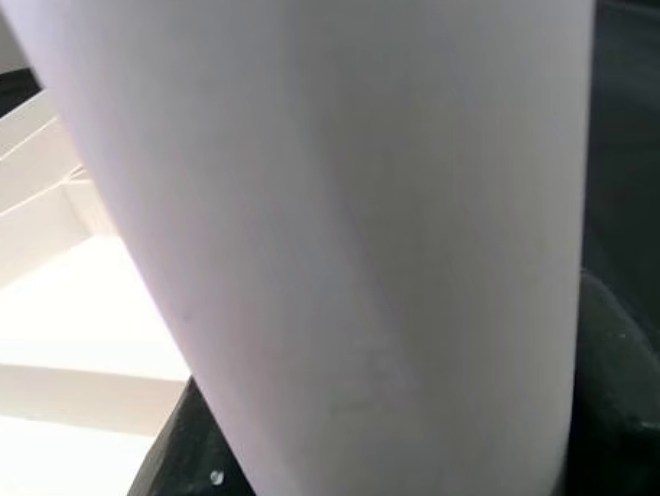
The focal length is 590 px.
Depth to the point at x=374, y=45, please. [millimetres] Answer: Roughly 45 millimetres from the viewpoint.
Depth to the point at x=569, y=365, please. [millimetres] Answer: Roughly 58 millimetres from the viewpoint.
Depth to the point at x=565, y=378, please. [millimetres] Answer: Roughly 57 millimetres from the viewpoint.
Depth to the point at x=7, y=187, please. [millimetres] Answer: Roughly 345 millimetres from the viewpoint.
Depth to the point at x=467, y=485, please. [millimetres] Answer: Roughly 55 millimetres from the viewpoint.
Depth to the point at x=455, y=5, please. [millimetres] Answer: Roughly 45 millimetres from the viewpoint.
